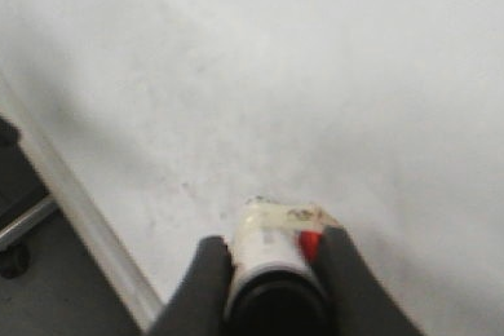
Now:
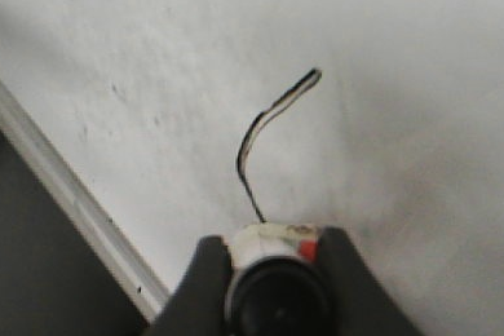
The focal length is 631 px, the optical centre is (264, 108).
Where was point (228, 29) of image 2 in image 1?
[296, 134]
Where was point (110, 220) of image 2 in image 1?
hidden
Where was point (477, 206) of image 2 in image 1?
out of view
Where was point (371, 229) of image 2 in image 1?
[423, 322]
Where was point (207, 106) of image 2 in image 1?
[272, 203]
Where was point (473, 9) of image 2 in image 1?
out of view
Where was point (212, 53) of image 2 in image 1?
[280, 155]
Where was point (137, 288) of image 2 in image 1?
out of view
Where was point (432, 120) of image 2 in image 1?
[480, 219]
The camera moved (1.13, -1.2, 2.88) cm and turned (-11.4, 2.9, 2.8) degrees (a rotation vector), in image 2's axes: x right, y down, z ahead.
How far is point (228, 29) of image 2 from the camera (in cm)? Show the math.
Same point in image 1: (296, 134)
Lens distortion: small
Without the rotation = (296, 134) rotated by (11.4, -2.9, -2.8) degrees = (262, 7)
Parallax in x = 262 − 228 = 34 px
Pixels from centre = 262 − 264 = -2 px
Depth = (focal length × move right − pixels from centre × move ahead) ÷ parallax = (631 × 1.13 − (-2) × 2.88) ÷ 34 = (713.03 − (-5.76)) ÷ 34 = 718.79 ÷ 34 = 21.1 cm
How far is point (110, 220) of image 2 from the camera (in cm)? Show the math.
Same point in image 1: hidden, so can't triangulate
Estimated depth ≈ 28.4 cm
